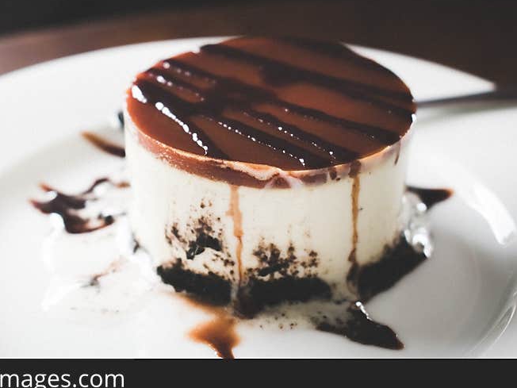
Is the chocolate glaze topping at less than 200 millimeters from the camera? nope
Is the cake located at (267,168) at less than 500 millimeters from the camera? yep
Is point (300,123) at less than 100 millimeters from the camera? nope
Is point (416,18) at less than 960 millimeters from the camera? yep
